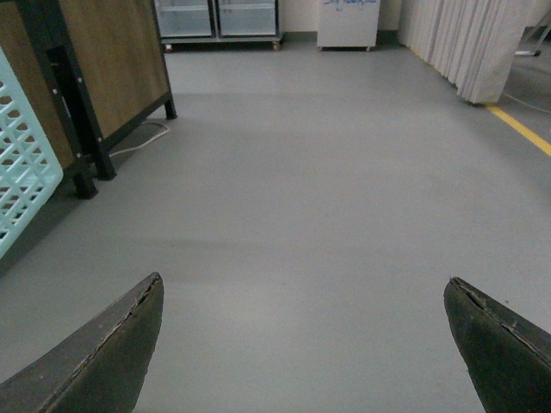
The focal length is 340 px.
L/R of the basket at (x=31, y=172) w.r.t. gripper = left
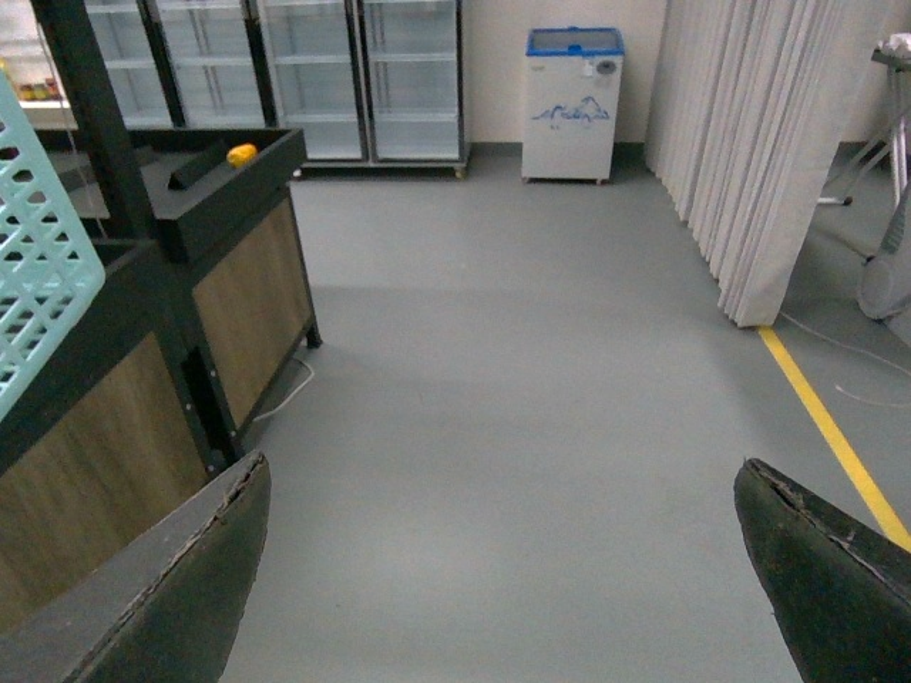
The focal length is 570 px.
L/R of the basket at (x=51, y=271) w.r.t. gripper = left
